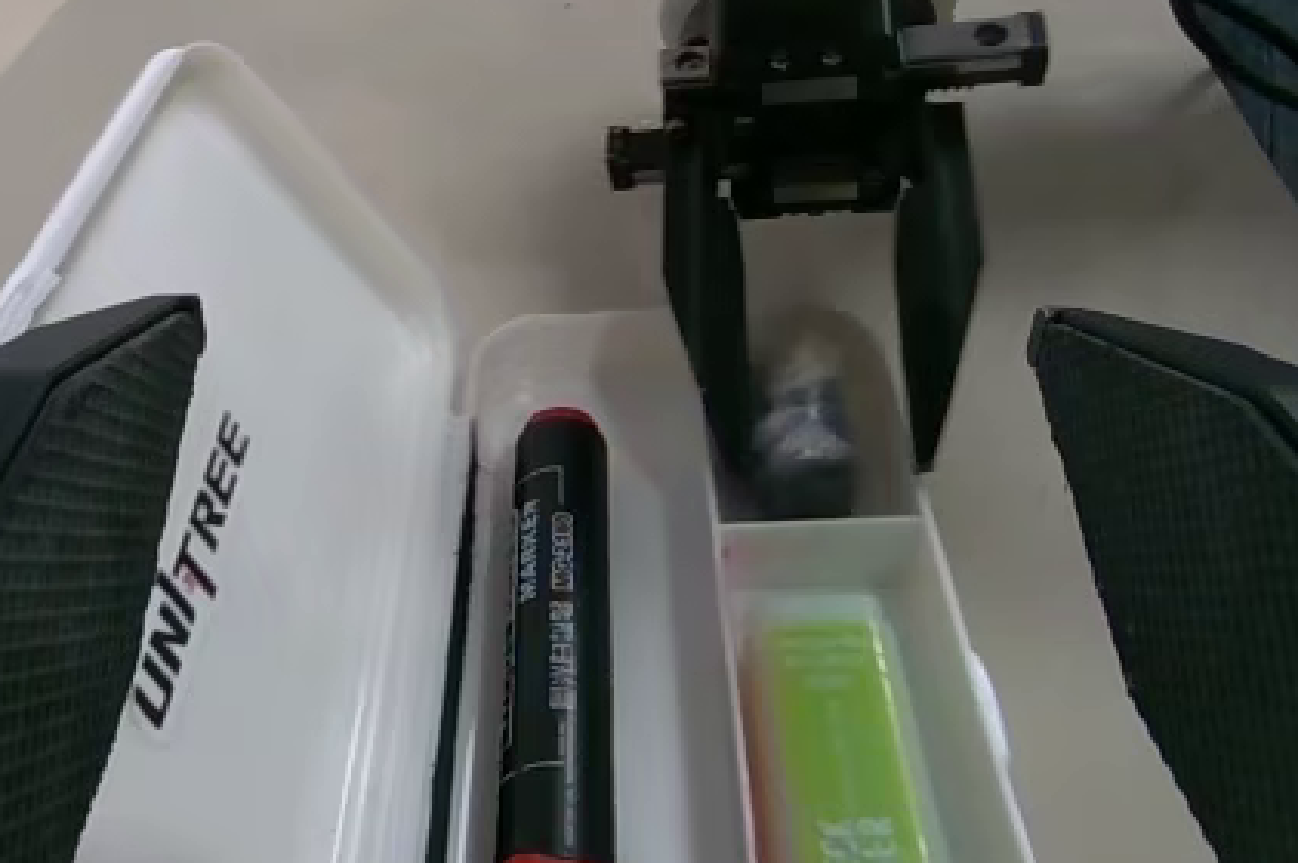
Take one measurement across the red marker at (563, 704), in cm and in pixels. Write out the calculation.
True size ≈ 1.7 cm
Endpoints: (507, 704), (608, 704)
Size in the image = 608 - 507 = 101 px
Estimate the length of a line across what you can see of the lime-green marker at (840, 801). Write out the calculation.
True size ≈ 2.7 cm
Endpoints: (759, 813), (924, 789)
Size in the image = √((924 - 759)² + (813 - 789)²) = 167 px
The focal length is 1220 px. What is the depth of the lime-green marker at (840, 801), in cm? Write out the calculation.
Distance = focal length · true size / size in the image = 1220 · 2.7 / 167 = 19.7 cm
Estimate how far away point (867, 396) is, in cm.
26.7
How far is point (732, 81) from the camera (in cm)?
24.7
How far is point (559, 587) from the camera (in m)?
0.222
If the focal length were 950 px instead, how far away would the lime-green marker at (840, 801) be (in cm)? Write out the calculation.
Distance = focal length · true size / size in the image = 950 · 2.7 / 167 = 15.4 cm
